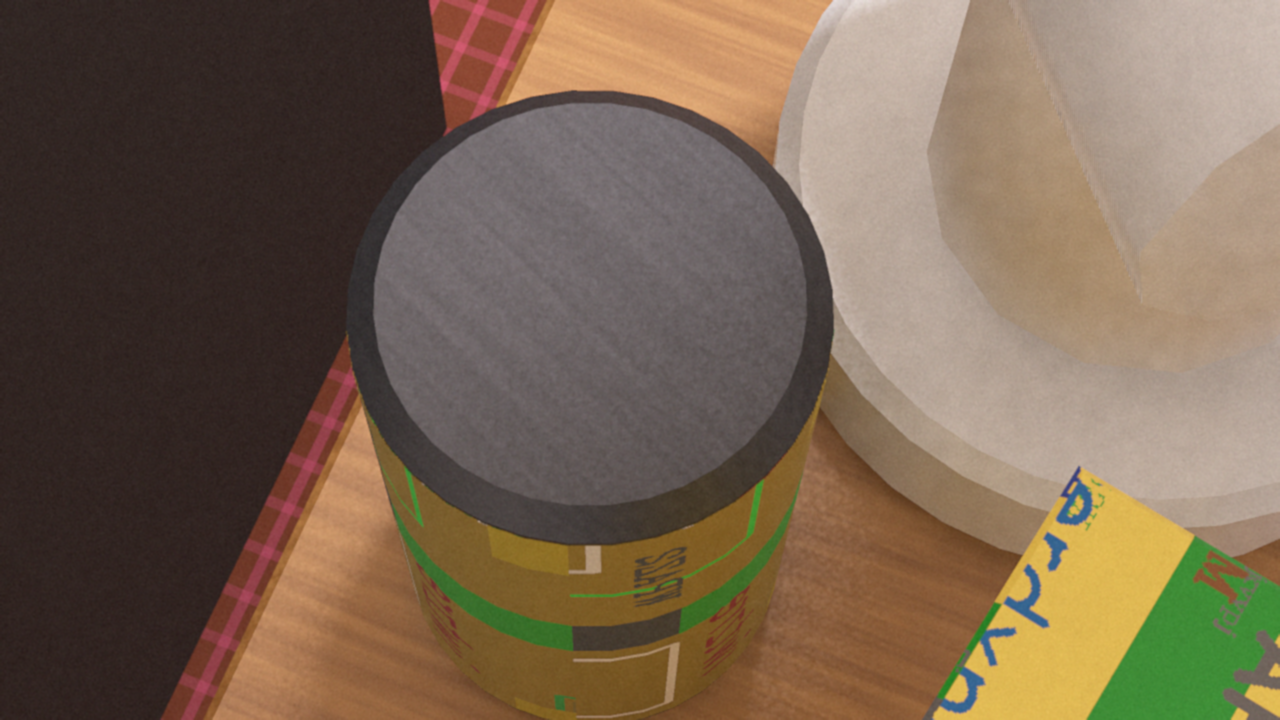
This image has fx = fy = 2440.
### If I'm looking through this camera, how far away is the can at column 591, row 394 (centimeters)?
The depth is 32.2 cm.

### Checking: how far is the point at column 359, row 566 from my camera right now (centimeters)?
Maybe 43.9 cm.

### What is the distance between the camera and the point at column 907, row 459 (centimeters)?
The camera is 42.5 cm from the point at column 907, row 459.

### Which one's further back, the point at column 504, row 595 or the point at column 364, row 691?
That's the point at column 364, row 691.

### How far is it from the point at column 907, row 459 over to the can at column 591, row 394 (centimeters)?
The distance is about 11.6 cm.

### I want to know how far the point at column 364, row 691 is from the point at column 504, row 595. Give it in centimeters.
It's about 8.7 cm.

